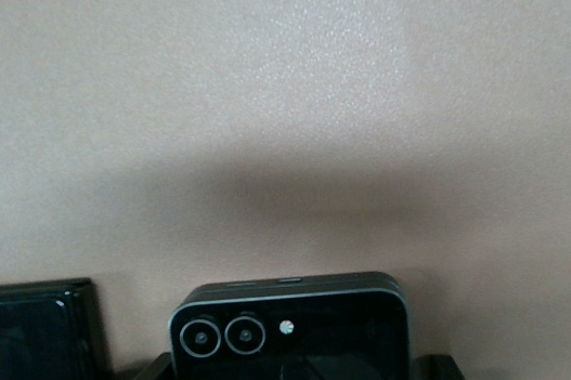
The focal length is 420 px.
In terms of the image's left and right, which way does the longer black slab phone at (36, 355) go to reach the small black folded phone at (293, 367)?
right
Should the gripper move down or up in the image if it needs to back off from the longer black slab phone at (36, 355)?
down
